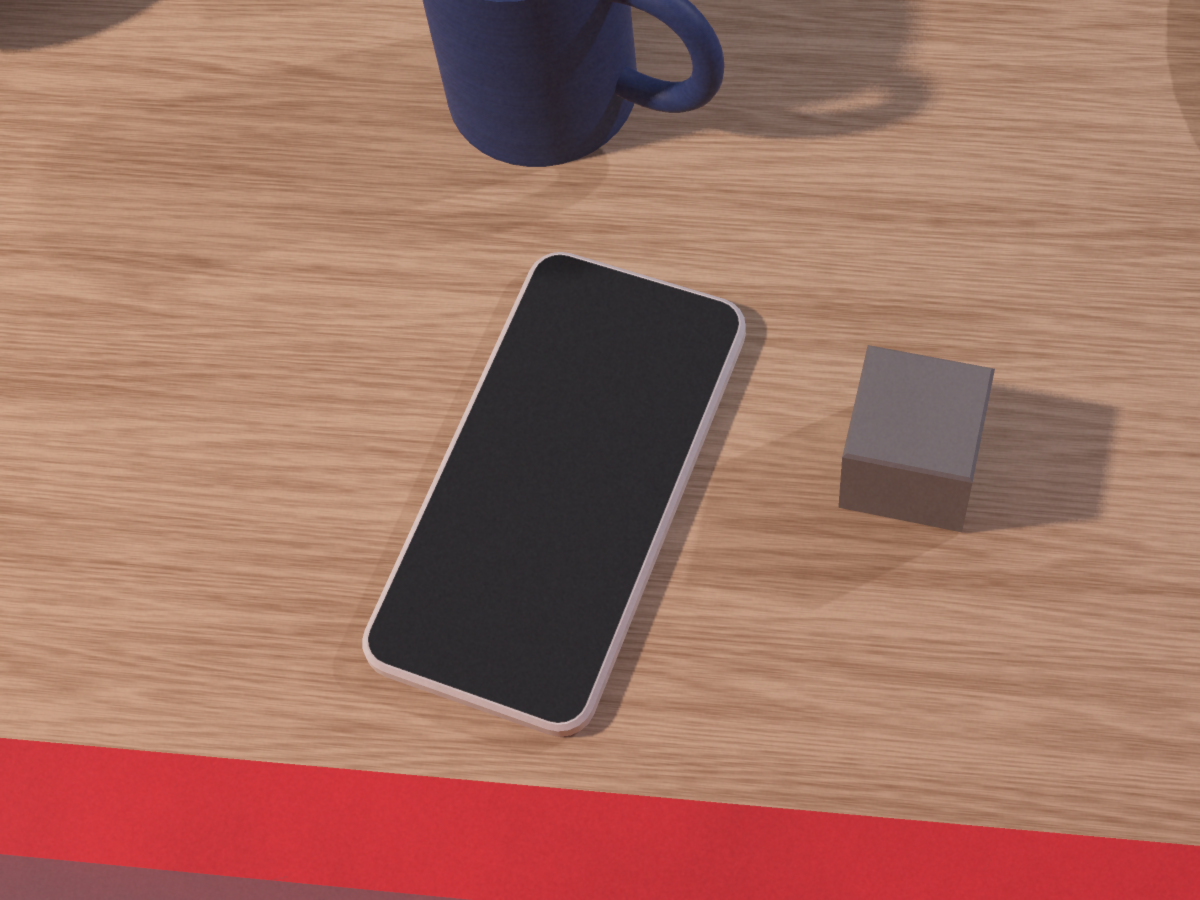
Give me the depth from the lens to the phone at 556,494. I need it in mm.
approx. 620 mm
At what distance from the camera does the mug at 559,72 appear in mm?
approx. 637 mm
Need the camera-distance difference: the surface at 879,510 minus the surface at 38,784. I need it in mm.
approx. 263 mm
